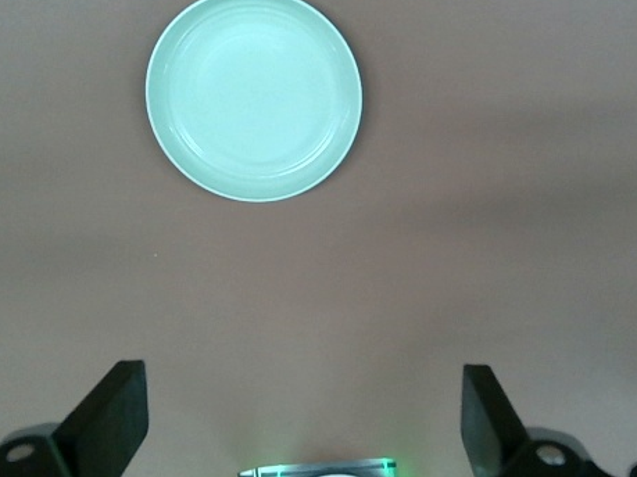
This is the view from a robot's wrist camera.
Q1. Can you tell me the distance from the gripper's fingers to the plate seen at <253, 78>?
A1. Around 387 mm, I'd say.

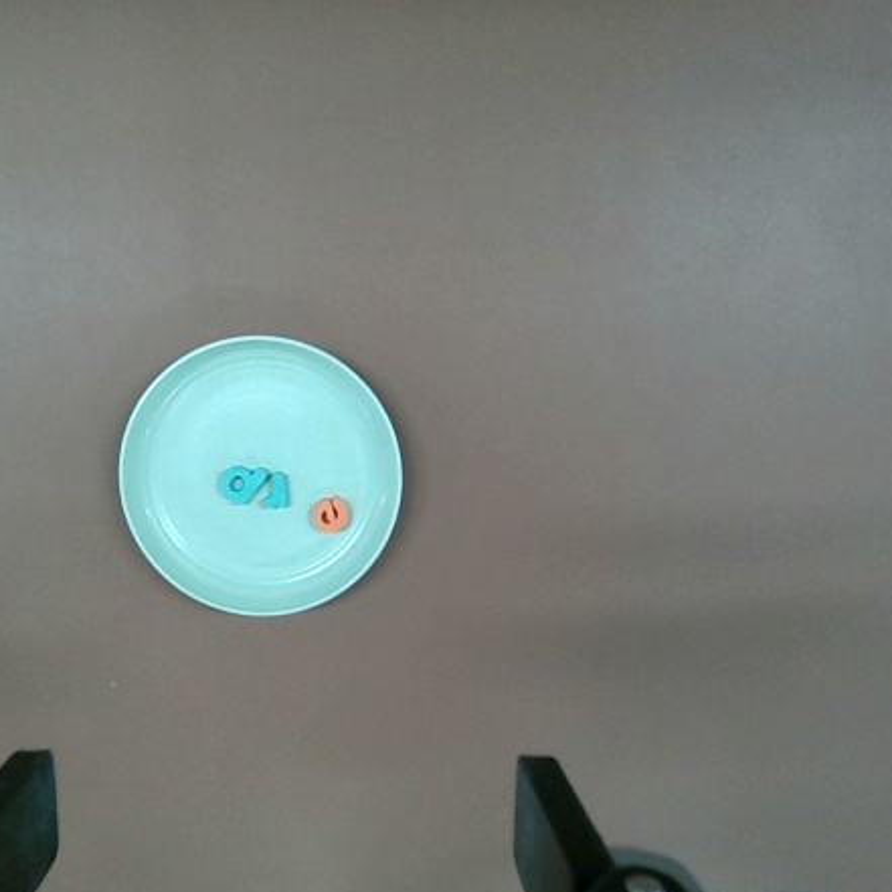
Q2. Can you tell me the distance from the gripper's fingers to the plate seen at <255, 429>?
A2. Around 415 mm, I'd say.

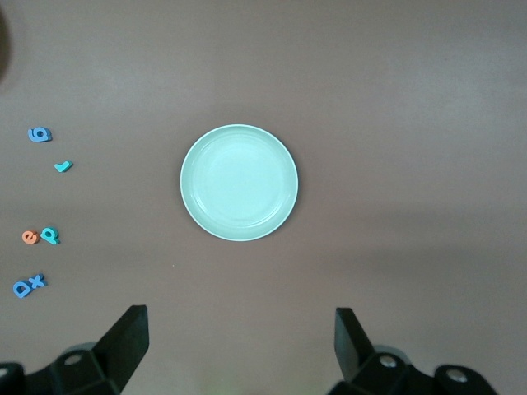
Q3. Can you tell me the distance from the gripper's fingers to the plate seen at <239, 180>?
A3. Around 403 mm, I'd say.

